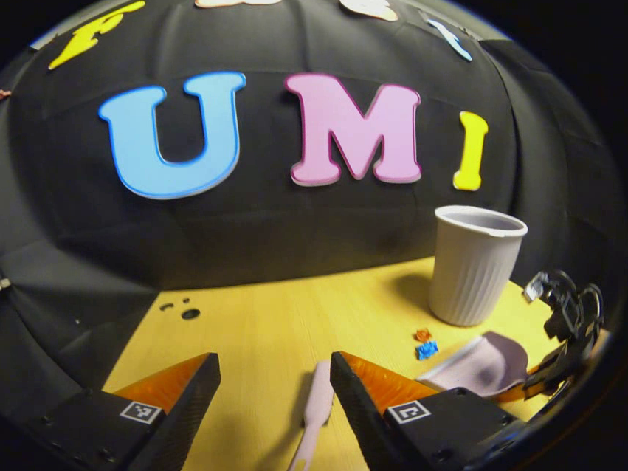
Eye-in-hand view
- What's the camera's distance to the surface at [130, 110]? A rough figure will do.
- 34 cm.
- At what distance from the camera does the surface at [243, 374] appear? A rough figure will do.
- 34 cm.
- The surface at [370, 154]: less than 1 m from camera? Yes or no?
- Yes.
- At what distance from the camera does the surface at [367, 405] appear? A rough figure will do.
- 8 cm.
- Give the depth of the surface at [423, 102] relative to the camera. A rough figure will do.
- 49 cm.
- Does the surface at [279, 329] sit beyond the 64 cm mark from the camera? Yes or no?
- No.
